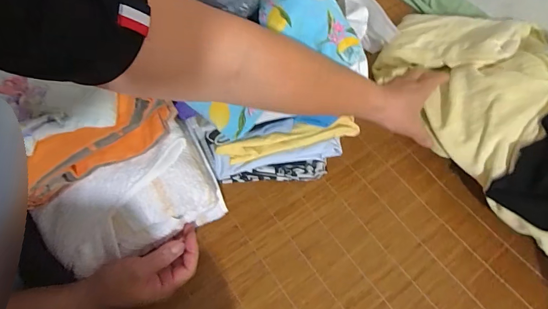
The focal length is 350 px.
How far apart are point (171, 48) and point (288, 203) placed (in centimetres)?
30.4

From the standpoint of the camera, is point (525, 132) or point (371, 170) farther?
point (371, 170)

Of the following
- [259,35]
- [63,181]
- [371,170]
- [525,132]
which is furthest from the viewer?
[371,170]

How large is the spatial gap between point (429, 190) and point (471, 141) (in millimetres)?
94

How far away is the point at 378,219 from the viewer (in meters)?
0.503

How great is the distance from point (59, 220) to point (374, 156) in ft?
1.456

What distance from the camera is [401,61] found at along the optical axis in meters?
0.598

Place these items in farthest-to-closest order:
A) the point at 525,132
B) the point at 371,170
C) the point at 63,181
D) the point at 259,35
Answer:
the point at 371,170 > the point at 525,132 > the point at 63,181 > the point at 259,35

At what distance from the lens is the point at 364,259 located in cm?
46.9

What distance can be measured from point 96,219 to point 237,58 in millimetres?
243

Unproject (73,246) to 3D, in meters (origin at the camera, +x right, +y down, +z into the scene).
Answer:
(-0.224, 0.103, 0.387)

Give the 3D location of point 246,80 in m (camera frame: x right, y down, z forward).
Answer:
(-0.024, -0.064, 0.300)

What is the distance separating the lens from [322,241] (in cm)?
47.8

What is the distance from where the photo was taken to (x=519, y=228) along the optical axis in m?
0.463

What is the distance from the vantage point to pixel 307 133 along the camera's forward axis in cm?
49.7

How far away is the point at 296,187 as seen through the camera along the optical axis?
1.698 feet

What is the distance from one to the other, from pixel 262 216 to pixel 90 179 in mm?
224

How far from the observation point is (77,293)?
0.382m

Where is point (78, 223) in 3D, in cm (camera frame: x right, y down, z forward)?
(-21.5, 7.6, 38.0)

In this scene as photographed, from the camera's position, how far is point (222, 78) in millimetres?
285

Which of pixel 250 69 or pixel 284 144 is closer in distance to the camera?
pixel 250 69

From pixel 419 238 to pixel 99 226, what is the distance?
41.7cm

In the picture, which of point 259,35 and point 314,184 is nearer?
point 259,35
